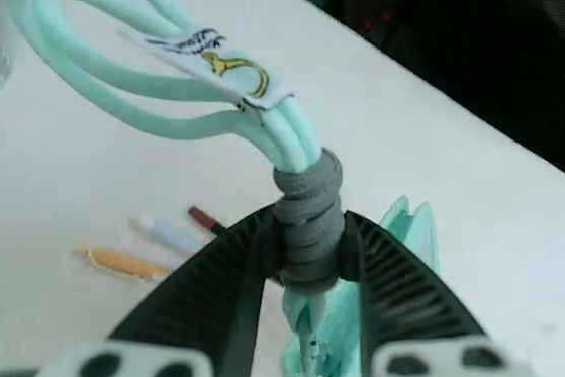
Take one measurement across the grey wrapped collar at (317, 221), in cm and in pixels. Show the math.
Real size ≈ 1.7 cm
Opposite edges: (281, 223), (344, 220)
Apparent size = √((344 − 281)² + (223 − 220)²) = 63 px
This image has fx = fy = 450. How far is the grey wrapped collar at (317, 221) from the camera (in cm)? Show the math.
Depth = focal length × real size ÷ apparent size = 450 × 1.7 ÷ 63 = 12.1 cm
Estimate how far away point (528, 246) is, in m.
0.425
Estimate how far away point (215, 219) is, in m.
0.398
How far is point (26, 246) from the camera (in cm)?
36.6
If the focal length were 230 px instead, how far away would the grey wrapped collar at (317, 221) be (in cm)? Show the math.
Depth = focal length × real size ÷ apparent size = 230 × 1.7 ÷ 63 = 6.2 cm
